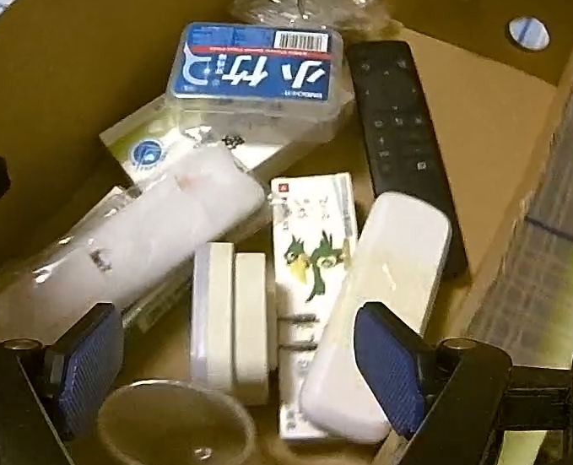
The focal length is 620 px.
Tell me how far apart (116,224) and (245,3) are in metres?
0.163

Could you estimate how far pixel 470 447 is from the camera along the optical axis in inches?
2.79

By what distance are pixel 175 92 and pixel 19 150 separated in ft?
0.261

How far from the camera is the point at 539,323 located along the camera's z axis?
0.295 m

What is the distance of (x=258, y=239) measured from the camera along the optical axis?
309 millimetres

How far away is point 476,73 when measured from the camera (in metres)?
0.361

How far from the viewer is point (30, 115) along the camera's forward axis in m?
0.272

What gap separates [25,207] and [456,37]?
0.267 meters

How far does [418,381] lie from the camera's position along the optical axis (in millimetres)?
99

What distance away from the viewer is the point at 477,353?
0.096 meters

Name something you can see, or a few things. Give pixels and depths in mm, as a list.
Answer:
- black remote (399, 129): 328 mm

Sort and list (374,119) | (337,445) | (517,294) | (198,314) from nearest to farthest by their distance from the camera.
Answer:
(198,314), (337,445), (517,294), (374,119)

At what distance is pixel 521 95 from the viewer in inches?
13.87

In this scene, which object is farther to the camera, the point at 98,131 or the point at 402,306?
the point at 98,131

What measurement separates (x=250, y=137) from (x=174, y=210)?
6.0cm

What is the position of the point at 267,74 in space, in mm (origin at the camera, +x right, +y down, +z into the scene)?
(-8, -75, 295)

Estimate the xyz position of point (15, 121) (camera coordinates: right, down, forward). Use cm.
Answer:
(-12.2, -4.8, 26.4)

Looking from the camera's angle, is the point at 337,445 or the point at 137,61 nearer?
the point at 337,445
